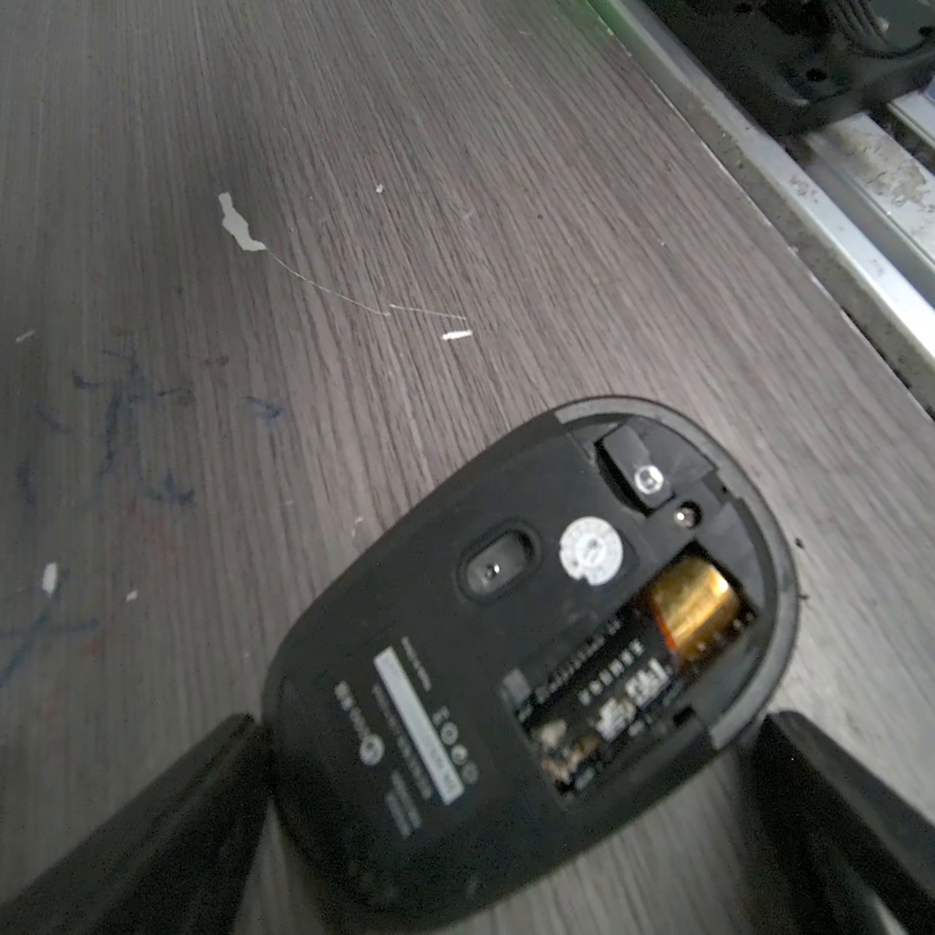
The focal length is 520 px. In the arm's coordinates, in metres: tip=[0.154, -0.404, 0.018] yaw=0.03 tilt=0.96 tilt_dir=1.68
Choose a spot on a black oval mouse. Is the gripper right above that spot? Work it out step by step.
Black oval mouse: at (580, 523)
Where the gripper would land: (504, 744)
Offset right in the image ≈ 0.016 m
Offset up in the image ≈ 0.030 m
Image right, in the arm's axes = (cos(yaw), sin(yaw)) = (cos(0.03), sin(0.03)) = (1.000, 0.030)
Image up, in the arm's axes = (-sin(yaw), cos(yaw)) = (-0.030, 1.000)
Move = offset right × image right + offset up × image up = 0.016 × (1.000, 0.030) + 0.030 × (-0.030, 1.000) = (0.015, 0.030) m
Target = tip + move = (0.154, -0.404) + (0.015, 0.030) = (0.169, -0.374) m
Length of the move = √(0.015² + 0.030²) = 0.034 m
Lined up (within 0.02 m)? 0.034 ≥ 0.02, so no
